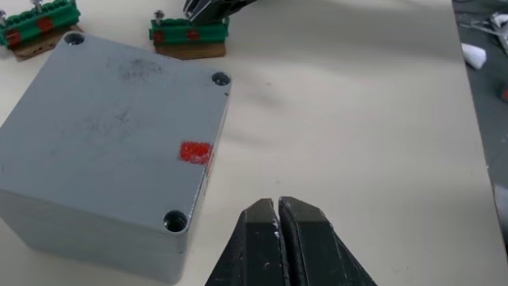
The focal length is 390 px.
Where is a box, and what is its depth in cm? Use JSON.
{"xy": [103, 192], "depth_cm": 12.4}
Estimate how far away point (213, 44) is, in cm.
23.5
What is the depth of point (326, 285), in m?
0.064
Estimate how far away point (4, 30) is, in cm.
20.2
